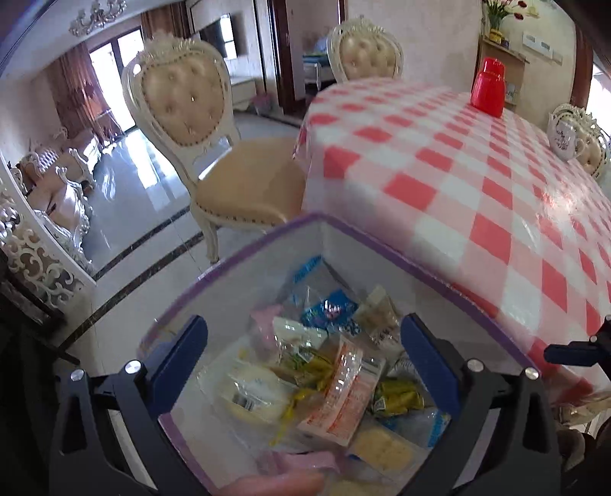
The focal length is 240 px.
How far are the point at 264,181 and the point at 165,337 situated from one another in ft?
2.147

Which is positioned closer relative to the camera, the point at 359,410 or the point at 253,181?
the point at 359,410

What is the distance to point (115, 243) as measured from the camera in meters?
1.346

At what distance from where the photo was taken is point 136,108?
0.489 meters

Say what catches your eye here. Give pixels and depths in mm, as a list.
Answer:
- red-checked table (477, 183): 265 mm
- glossy sunlit tile floor (145, 214): 1528 mm

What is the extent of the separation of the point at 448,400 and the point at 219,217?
2.660 ft

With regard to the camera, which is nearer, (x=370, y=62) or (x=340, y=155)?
(x=340, y=155)

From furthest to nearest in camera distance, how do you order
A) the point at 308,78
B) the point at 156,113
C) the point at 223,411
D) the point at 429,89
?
1. the point at 308,78
2. the point at 429,89
3. the point at 156,113
4. the point at 223,411

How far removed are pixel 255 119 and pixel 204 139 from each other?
2.028 m

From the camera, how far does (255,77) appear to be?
2375 millimetres

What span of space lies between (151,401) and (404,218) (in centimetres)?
24.1

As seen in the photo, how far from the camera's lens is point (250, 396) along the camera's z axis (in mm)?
200

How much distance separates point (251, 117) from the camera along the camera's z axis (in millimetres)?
2571

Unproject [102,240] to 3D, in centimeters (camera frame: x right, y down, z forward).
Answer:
(-164.5, -8.3, 138.2)

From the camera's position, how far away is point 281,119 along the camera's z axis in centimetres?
242.4

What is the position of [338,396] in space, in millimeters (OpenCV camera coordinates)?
(31, 134, 187)

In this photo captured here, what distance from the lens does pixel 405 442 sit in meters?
0.151

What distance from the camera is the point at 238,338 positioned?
10.76 inches
